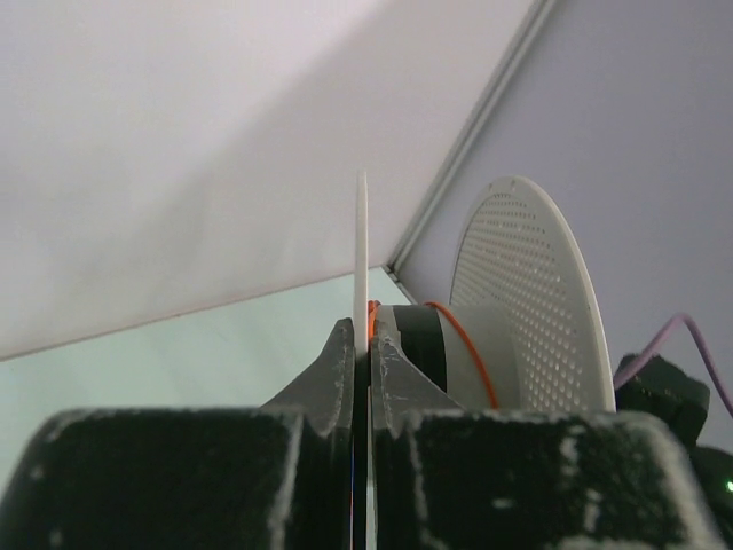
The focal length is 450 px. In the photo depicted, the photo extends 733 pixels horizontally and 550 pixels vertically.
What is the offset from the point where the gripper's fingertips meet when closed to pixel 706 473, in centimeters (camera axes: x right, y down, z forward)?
(28.0, 14.4, 21.8)

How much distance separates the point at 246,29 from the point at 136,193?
236 mm

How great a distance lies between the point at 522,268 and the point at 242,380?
0.624m

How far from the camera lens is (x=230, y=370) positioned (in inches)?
28.23

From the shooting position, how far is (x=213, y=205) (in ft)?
2.100

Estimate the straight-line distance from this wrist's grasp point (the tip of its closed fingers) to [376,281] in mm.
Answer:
871

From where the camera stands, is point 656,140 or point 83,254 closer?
point 83,254

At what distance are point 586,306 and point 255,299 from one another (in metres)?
0.765

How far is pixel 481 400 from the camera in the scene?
0.170 m

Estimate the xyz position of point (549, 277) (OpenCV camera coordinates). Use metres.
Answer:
(0.061, 0.000, 0.152)

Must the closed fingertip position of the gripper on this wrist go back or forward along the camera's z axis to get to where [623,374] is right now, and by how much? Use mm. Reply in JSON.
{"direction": "forward", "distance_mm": 224}

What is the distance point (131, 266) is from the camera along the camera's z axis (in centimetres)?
62.5

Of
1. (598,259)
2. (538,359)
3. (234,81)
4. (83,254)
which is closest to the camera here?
(538,359)

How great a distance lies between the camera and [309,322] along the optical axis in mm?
853

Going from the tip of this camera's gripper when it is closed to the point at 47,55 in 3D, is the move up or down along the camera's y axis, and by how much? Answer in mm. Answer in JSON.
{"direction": "up", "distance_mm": 219}

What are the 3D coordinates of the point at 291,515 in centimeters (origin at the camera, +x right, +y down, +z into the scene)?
(-0.6, 1.9, 3.6)

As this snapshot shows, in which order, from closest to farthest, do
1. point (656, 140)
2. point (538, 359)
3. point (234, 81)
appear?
point (538, 359) → point (234, 81) → point (656, 140)

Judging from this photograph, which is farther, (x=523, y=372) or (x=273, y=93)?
(x=273, y=93)

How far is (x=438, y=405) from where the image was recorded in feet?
0.267

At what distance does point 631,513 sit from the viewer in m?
0.030

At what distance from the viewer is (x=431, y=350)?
179 mm

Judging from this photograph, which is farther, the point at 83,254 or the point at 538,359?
the point at 83,254

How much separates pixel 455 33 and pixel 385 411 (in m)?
0.738

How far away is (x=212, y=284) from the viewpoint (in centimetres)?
75.9

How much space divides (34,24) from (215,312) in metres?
0.490

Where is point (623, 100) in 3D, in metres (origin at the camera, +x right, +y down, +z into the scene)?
(0.388, -0.273, 0.678)

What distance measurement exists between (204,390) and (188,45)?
0.470 meters
